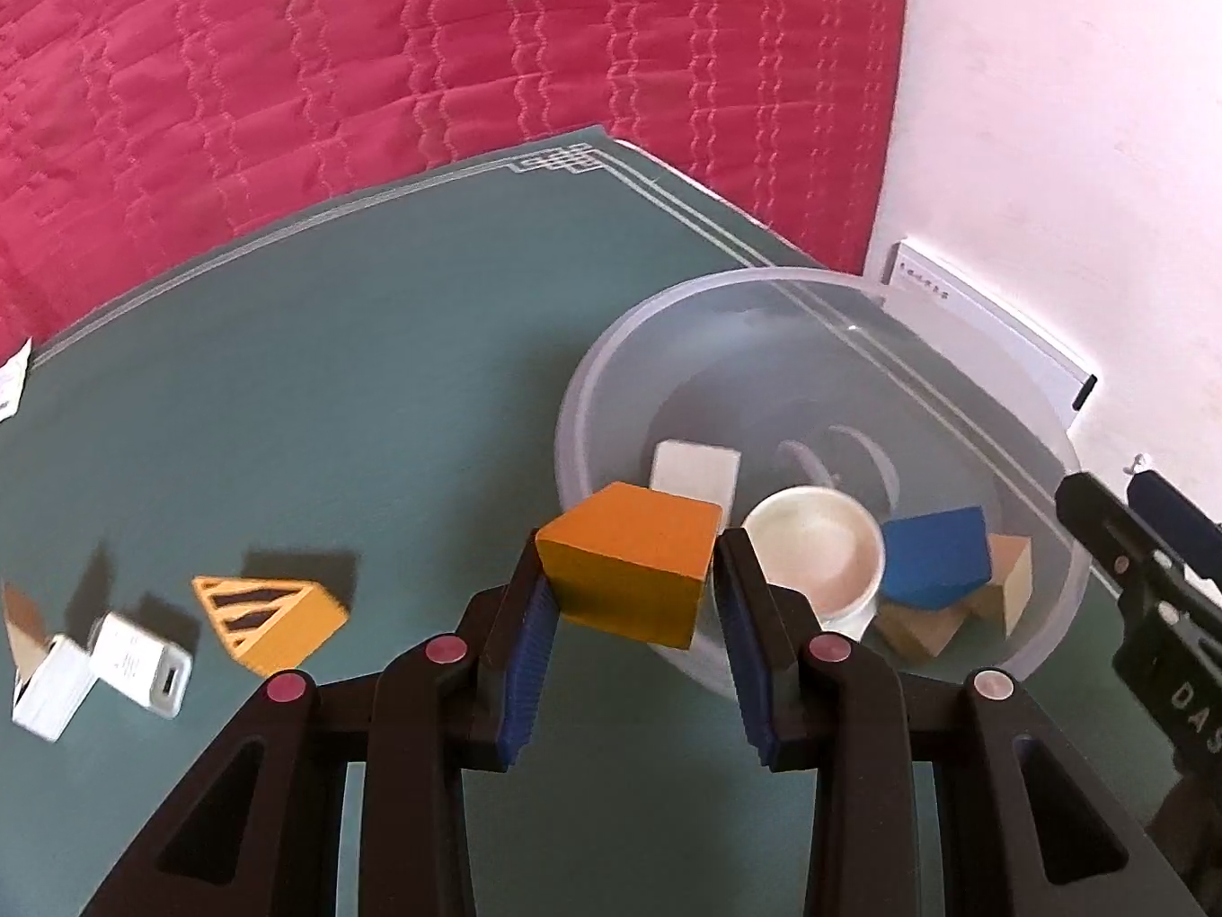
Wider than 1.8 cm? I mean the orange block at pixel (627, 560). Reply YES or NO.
YES

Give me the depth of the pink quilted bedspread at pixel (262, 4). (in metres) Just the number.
0.284

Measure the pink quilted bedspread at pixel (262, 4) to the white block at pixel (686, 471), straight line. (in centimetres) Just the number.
48.6

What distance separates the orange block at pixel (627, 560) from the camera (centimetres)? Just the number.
9.5

